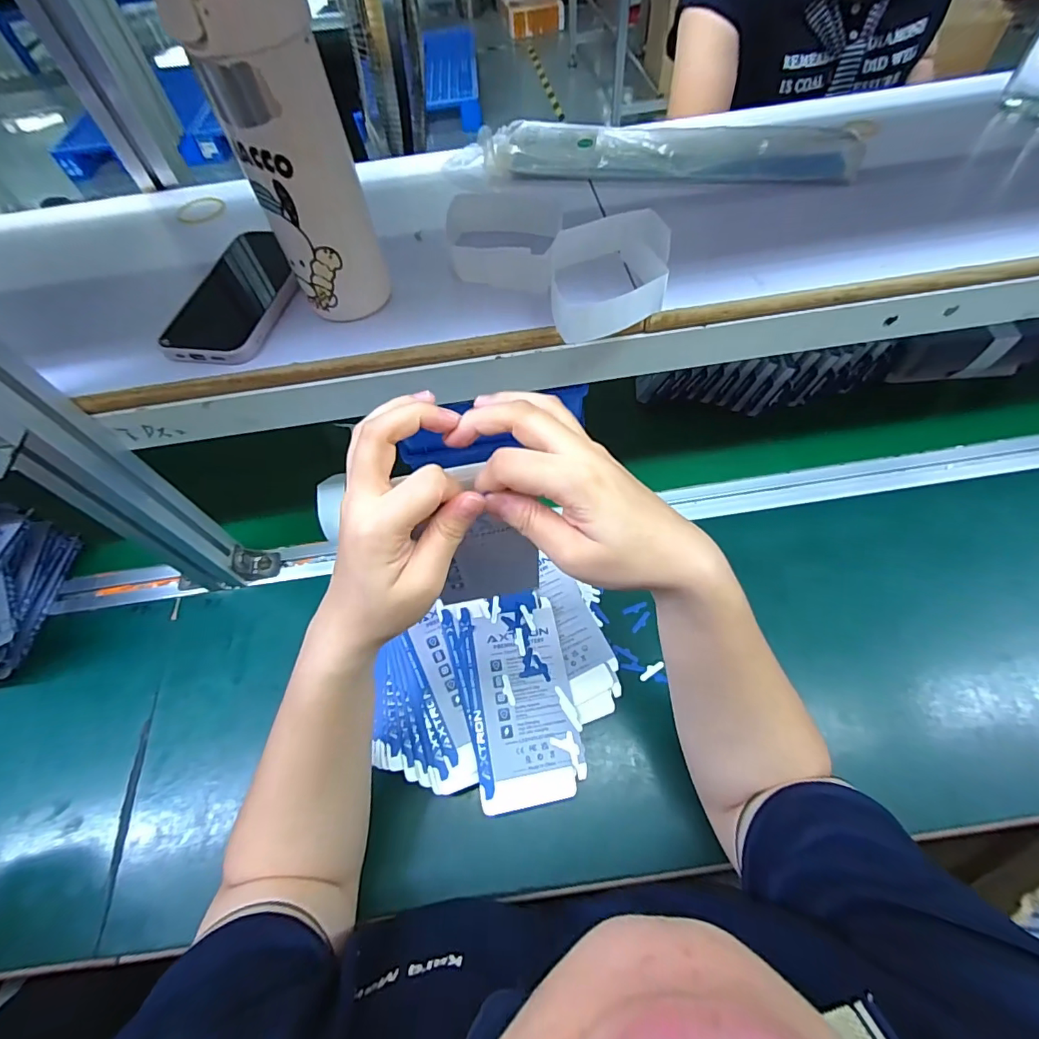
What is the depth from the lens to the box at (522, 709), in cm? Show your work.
Edge pixels: (494, 611), (527, 809)
Physical size across the view ≈ 17.3 cm
Size in the image = √((527 - 494)² + (809 - 611)²) = 201 px
Focal length ≈ 490 px
Distance = focal length × physical size / size in the image = 490 × 17.3 / 201 = 42.2 cm
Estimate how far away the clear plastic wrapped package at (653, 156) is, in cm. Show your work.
Edge pixels: (465, 148), (864, 156)
Physical size across the view ≈ 37.3 cm
Size in the image = √((864 - 465)² + (156 - 148)²) = 399 px
Distance = focal length × physical size / size in the image = 490 × 37.3 / 399 = 45.8 cm
